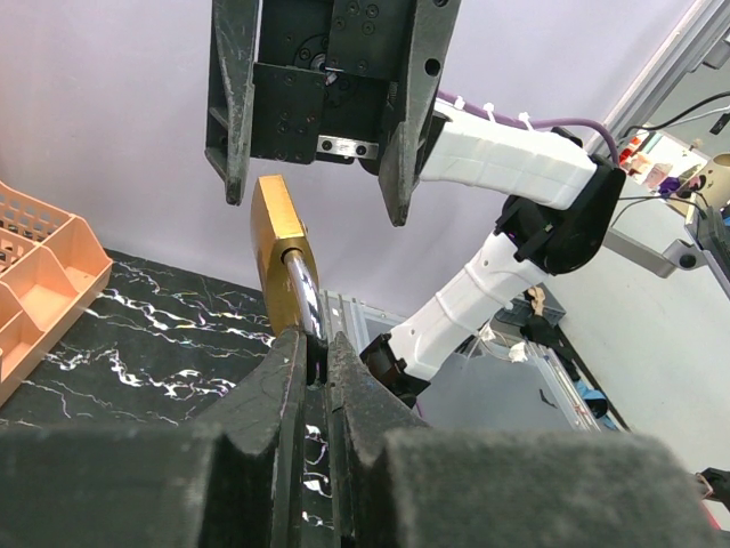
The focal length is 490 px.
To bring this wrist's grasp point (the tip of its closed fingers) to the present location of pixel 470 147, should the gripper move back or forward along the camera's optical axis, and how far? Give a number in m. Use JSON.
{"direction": "forward", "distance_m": 0.263}

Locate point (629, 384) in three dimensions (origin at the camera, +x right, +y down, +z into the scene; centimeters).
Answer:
(131.3, 55.1, 255.8)

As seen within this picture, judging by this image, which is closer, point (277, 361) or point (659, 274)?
point (277, 361)

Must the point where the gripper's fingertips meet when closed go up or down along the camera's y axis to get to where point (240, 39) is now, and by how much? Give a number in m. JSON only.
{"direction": "up", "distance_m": 0.123}

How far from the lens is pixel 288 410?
0.09 m

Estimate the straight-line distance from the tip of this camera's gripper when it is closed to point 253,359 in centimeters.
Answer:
58.7

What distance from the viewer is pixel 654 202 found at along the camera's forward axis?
2748 mm

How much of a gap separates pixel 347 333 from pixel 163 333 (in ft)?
1.02

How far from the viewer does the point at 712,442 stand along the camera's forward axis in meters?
2.16

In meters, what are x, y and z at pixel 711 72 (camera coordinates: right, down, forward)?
(0.552, -0.323, 0.834)

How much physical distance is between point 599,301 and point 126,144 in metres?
2.73

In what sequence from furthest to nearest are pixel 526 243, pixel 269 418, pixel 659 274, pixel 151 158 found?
pixel 659 274 > pixel 151 158 > pixel 526 243 > pixel 269 418

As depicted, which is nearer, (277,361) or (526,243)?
(277,361)

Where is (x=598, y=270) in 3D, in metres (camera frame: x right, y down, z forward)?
(1.320, -0.022, 2.916)

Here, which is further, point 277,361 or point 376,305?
point 376,305

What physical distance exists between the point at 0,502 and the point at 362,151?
27.3 cm

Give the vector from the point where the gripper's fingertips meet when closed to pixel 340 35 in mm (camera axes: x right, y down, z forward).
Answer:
(2, -138, 98)

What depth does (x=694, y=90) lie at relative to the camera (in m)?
0.78

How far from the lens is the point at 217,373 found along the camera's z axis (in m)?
0.65

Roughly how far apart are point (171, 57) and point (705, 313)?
251.2 cm

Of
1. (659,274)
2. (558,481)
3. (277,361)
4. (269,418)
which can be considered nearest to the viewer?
(558,481)

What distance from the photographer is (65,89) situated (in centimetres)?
63.1

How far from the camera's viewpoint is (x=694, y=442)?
221.9 cm

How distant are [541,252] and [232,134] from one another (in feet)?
1.31

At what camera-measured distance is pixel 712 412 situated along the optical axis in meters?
2.19

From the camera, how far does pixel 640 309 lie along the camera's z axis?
2.62m

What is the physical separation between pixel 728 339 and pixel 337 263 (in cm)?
210.1
